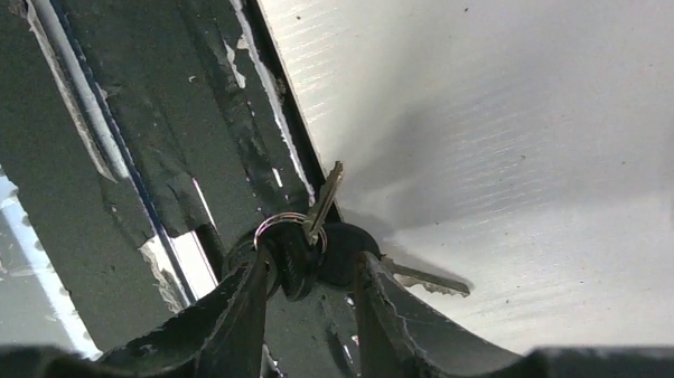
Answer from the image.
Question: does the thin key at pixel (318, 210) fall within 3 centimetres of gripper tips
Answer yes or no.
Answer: Yes

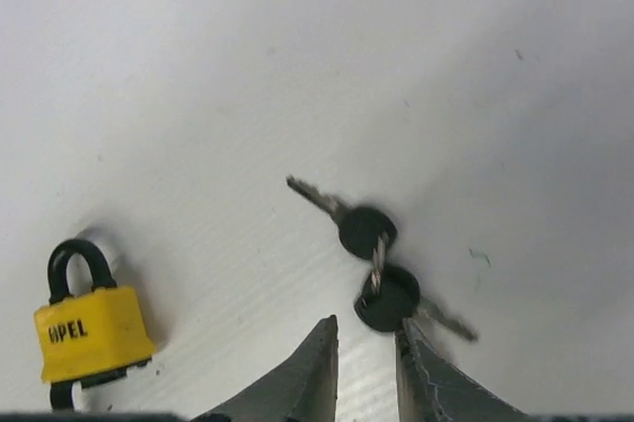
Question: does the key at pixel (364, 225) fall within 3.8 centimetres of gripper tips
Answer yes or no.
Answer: No

